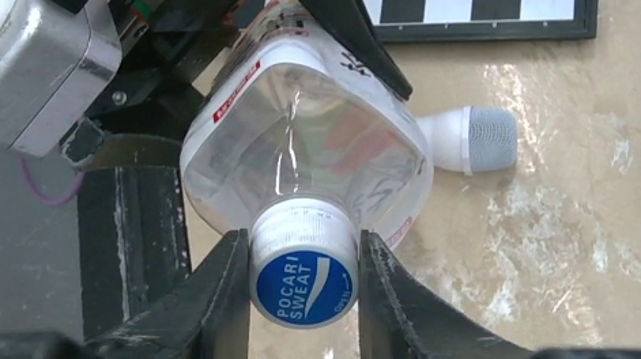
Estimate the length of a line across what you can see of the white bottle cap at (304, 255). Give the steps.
True span ≈ 3.4 cm
Endpoints: (304, 197), (304, 328)
Span in pixels = 328 - 197 = 131 px
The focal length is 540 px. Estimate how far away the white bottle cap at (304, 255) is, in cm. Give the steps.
Depth = focal length × true span / span in pixels = 540 × 3.4 / 131 = 14.0 cm
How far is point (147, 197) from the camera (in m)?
0.485
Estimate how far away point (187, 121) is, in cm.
23.5
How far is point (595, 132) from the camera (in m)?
0.375
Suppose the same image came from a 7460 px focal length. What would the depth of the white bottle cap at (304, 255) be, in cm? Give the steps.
Depth = focal length × true span / span in pixels = 7460 × 3.4 / 131 = 193.6 cm
